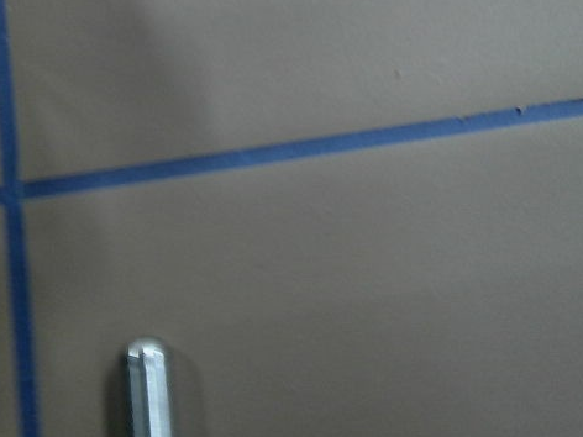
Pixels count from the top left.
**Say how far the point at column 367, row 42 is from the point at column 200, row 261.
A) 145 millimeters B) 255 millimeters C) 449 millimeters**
A

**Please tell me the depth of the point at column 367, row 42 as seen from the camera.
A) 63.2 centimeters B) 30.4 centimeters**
B

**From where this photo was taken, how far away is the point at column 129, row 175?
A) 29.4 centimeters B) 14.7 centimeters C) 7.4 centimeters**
A

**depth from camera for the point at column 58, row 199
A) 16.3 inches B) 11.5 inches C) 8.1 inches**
B

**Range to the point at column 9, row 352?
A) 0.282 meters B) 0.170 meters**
A

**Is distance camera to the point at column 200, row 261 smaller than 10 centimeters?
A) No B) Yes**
A

